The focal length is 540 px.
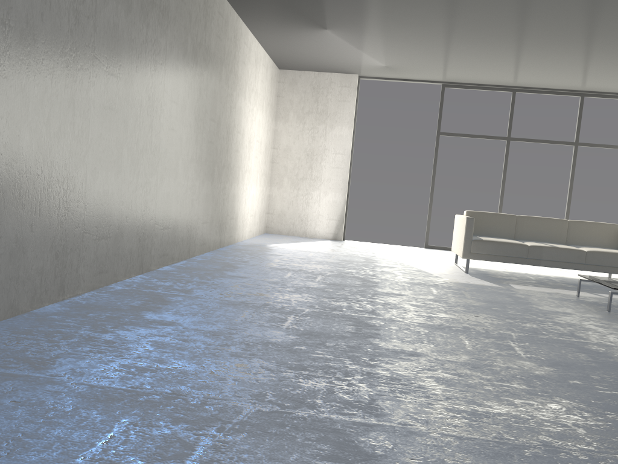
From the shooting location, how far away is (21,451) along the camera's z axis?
1.35 meters

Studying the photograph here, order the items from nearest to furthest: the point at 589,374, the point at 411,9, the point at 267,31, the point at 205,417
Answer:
the point at 205,417 < the point at 589,374 < the point at 411,9 < the point at 267,31

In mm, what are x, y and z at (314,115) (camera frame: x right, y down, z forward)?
(78, -1757, 8092)

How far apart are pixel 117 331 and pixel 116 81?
1.64 meters

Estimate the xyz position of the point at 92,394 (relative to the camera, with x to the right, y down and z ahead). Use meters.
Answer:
(-0.70, 0.52, 1.73)

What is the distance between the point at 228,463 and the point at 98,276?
221cm

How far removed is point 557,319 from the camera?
3619 mm

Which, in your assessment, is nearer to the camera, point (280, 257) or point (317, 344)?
point (317, 344)

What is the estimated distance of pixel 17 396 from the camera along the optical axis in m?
1.67

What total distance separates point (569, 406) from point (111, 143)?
2.80 metres

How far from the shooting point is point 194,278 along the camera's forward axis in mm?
3944

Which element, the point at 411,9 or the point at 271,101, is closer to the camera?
the point at 411,9

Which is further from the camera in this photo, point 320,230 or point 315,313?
point 320,230

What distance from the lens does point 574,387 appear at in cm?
223

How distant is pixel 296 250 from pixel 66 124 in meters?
3.80

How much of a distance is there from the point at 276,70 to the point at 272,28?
1855mm

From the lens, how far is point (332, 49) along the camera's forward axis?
6728 millimetres

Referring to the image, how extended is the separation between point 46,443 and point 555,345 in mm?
2526

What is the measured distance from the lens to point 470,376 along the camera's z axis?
226 centimetres

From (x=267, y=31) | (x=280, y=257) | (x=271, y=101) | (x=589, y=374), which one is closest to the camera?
(x=589, y=374)

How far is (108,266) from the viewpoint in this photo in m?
3.39

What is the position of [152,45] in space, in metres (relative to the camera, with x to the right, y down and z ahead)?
(-1.08, -1.30, 3.72)

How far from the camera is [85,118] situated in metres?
2.96
